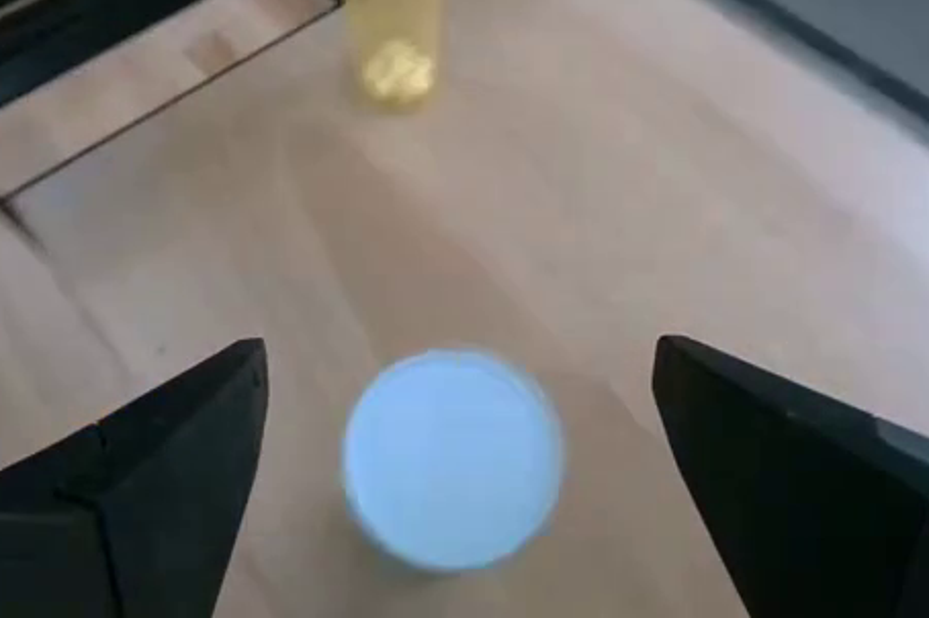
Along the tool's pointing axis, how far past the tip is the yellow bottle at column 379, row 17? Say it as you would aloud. seven centimetres
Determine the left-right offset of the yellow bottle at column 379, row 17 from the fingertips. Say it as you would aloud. left: two centimetres
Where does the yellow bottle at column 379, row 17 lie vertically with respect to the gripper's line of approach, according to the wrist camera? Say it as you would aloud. up: five centimetres
